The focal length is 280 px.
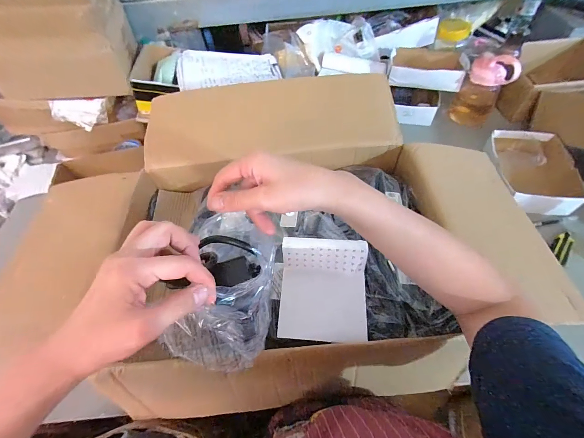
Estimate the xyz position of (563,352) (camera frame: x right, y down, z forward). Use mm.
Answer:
(236, 117, 243)

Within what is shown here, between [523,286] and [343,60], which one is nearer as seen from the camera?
[523,286]

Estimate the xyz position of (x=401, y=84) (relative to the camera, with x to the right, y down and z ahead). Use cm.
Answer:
(37.2, -45.8, 95.1)

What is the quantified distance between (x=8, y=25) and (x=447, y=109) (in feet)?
3.911

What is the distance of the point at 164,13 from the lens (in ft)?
2.850

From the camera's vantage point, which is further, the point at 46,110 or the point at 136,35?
the point at 136,35

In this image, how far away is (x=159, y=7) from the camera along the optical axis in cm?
85.5

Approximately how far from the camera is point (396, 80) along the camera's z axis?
943 mm

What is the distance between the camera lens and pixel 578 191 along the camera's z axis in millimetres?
700

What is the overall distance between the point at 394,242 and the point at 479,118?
33.23 inches

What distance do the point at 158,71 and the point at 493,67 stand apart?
39.57 inches

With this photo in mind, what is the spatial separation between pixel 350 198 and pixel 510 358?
208 mm

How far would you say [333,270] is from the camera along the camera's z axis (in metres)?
0.428

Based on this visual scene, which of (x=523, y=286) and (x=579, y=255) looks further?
(x=579, y=255)

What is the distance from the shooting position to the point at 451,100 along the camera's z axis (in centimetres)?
94.4

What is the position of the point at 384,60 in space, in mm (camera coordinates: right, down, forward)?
(337, -578, 1022)

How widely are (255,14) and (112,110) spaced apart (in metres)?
0.562

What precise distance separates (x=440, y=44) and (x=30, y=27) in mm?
1276

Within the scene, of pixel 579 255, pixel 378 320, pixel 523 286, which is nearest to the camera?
pixel 378 320

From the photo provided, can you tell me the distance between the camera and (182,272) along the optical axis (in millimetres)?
248

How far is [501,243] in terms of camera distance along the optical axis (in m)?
0.514

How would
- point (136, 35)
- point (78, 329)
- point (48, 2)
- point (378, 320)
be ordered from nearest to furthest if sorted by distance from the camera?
point (78, 329) → point (378, 320) → point (48, 2) → point (136, 35)

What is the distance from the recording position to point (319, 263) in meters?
0.427
